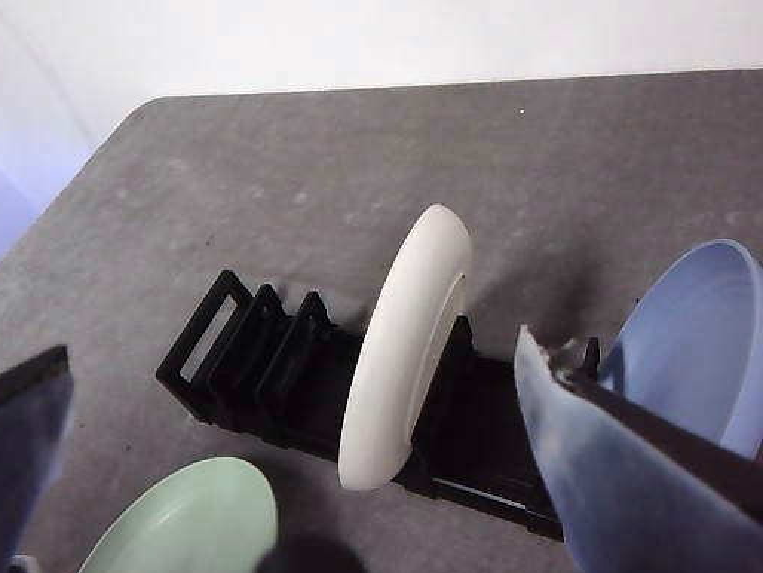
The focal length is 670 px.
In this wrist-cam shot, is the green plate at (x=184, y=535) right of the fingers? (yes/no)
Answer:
No
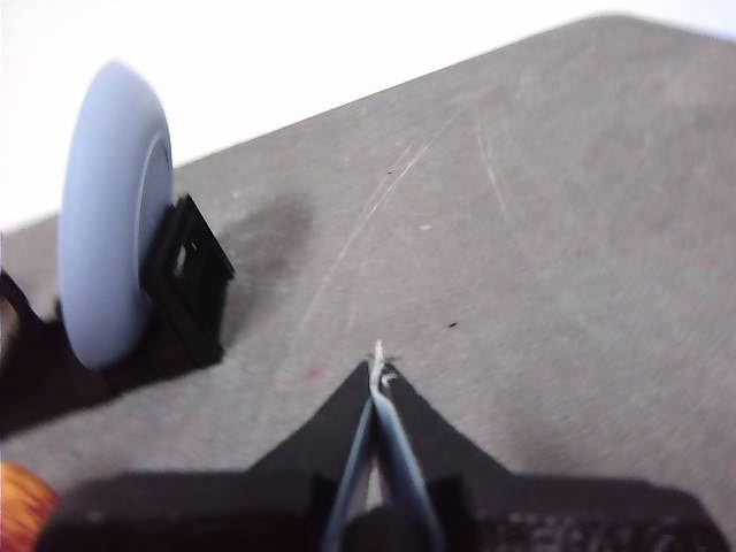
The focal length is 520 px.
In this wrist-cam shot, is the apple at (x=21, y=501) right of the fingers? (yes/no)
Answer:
No
